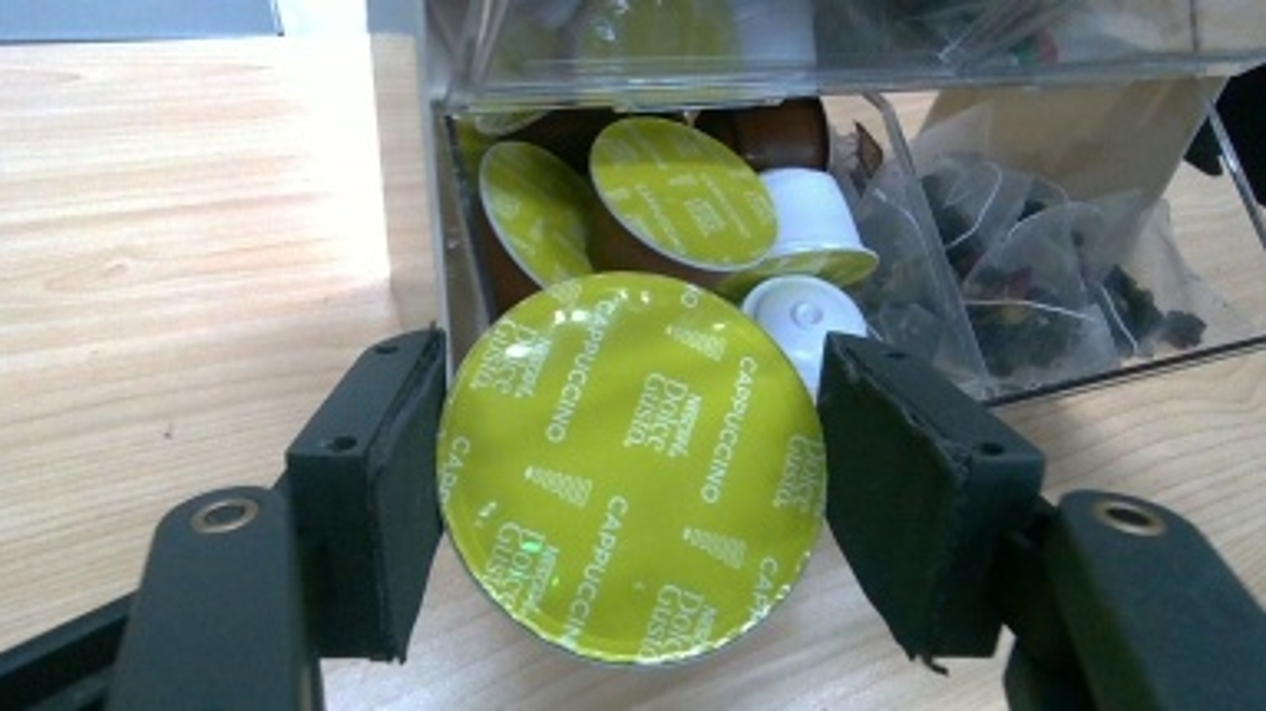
Query: Can you estimate how wide the round lime-green foil-topped coffee capsule at x=633, y=454 actually is in inches?
Result: Around 1.9 in.
Query: Which has the lower depth value, the organiser at x=1039, y=157 or the round lime-green foil-topped coffee capsule at x=633, y=454?
Result: The round lime-green foil-topped coffee capsule.
